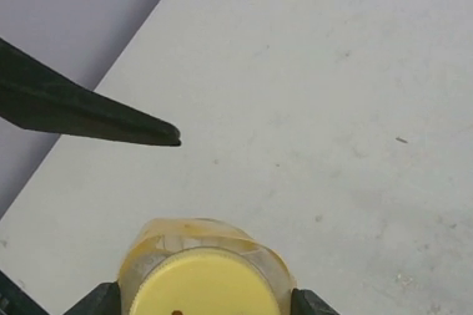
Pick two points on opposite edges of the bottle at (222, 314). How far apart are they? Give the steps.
Actual size ≈ 3.7 cm
Endpoints: (122, 314), (288, 314)
Apparent size = 288 - 122 = 166 px
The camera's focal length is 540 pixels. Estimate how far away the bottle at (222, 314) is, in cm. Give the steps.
Distance from the camera = focal length * actual size / apparent size = 540 * 3.7 / 166 = 12.0 cm
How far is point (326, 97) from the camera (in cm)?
57.4
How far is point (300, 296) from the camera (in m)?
0.133
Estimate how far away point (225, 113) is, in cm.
61.7
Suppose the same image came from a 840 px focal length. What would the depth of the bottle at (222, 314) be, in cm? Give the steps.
Distance from the camera = focal length * actual size / apparent size = 840 * 3.7 / 166 = 18.7 cm
